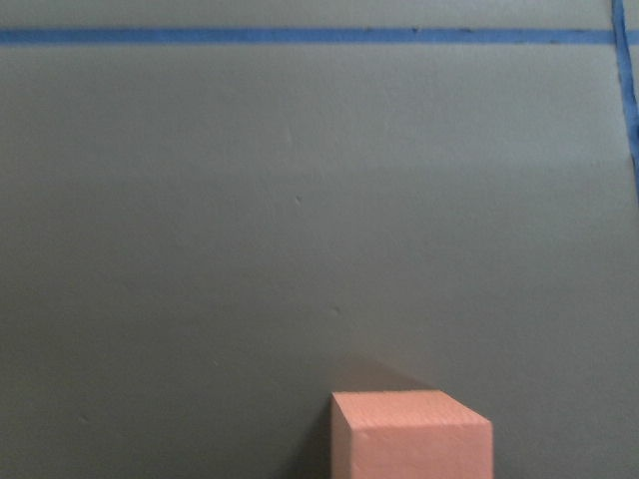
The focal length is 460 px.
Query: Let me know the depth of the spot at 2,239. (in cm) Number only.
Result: 23.4
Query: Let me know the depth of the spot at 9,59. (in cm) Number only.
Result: 24.4
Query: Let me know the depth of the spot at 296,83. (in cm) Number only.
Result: 26.2
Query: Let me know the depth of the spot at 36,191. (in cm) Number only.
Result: 23.8
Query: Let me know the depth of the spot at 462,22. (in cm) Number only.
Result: 27.8
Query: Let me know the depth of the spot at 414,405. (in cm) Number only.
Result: 22.4
